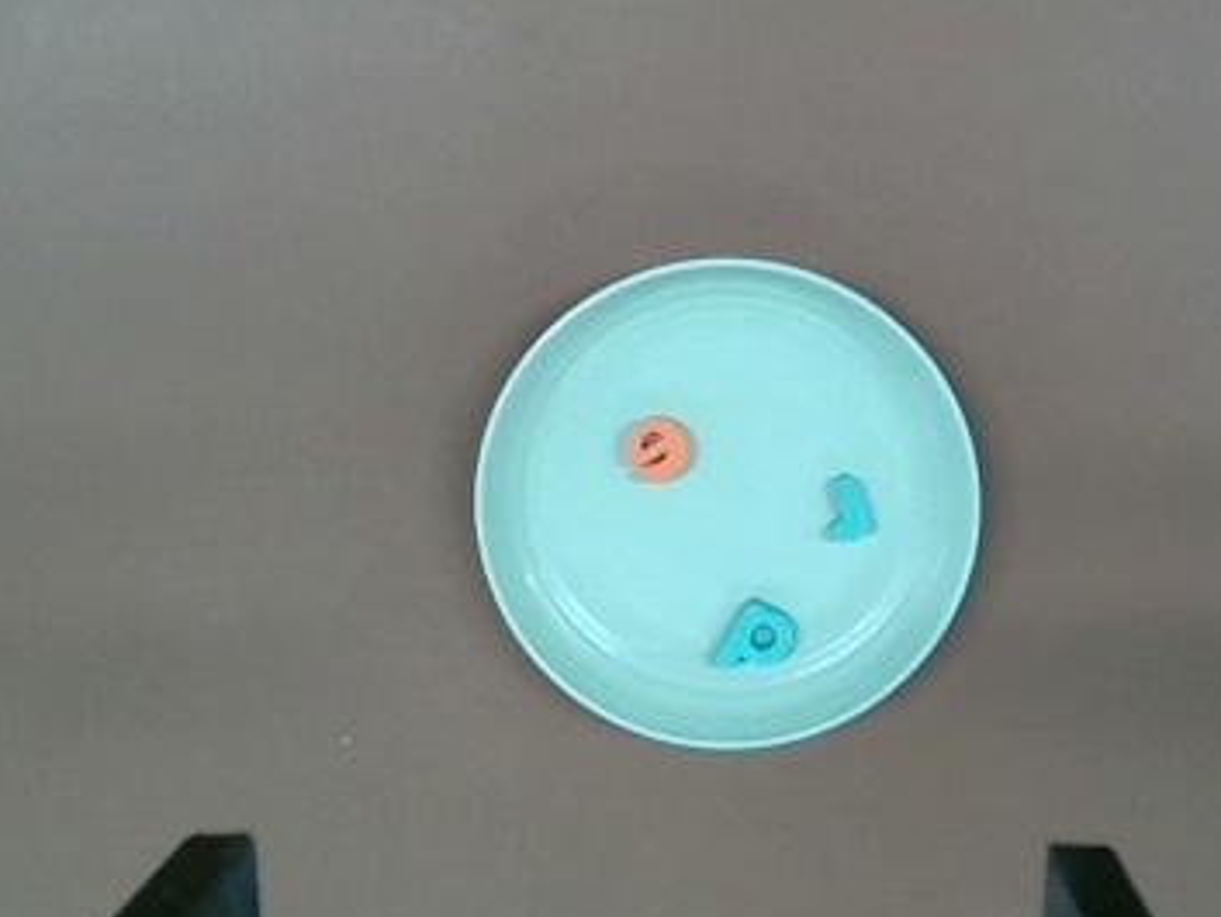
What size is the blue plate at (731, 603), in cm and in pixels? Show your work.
Physical size ≈ 19.8 cm
Edges: (475, 503), (980, 503)
Size in pixels = 980 - 475 = 505 px
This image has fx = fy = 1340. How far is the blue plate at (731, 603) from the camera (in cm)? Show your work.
Depth = focal length * physical size / size in pixels = 1340 * 19.8 / 505 = 52.5 cm
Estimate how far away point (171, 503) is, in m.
0.552
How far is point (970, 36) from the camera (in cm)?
51.8
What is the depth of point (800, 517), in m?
0.545
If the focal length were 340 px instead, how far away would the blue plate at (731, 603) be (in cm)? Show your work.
Depth = focal length * physical size / size in pixels = 340 * 19.8 / 505 = 13.3 cm
